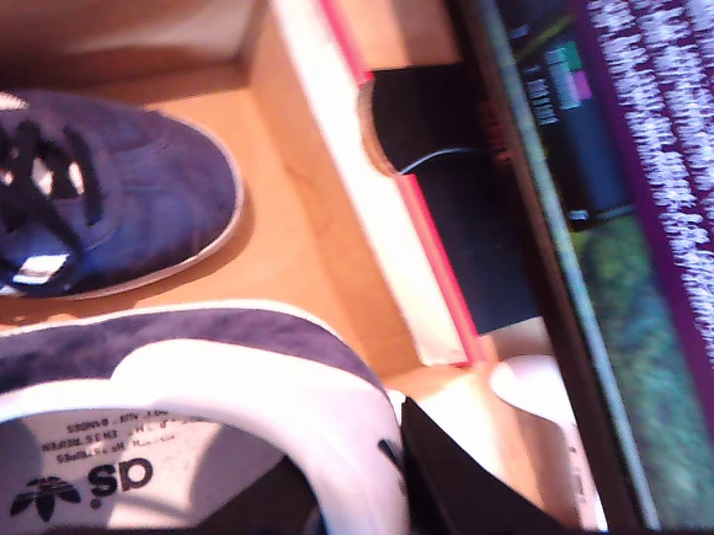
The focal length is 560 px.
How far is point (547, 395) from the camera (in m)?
0.345
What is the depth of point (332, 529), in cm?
8.4
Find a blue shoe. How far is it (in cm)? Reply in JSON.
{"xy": [97, 197], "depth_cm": 23.2}
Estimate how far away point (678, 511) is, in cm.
22.4
